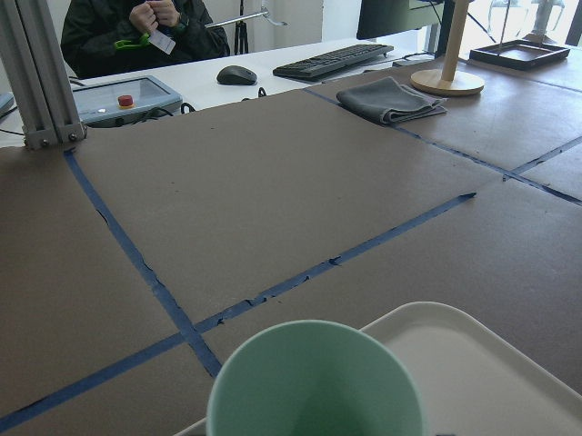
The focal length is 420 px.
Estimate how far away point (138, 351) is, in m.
0.272
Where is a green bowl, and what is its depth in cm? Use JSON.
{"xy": [304, 377], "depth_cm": 19.3}
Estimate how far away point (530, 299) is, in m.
0.315
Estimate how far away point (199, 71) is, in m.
1.235
